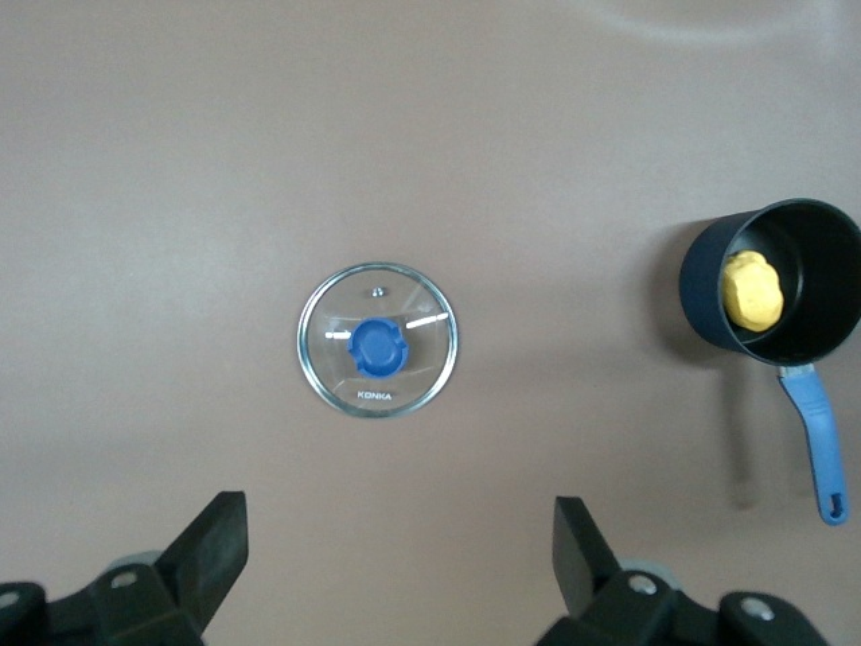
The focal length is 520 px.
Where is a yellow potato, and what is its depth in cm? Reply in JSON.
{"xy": [751, 292], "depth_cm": 54.2}
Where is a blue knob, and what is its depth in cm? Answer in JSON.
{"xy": [378, 349], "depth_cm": 50.9}
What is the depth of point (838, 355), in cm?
62.8
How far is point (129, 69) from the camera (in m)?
0.524
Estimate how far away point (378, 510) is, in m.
0.588
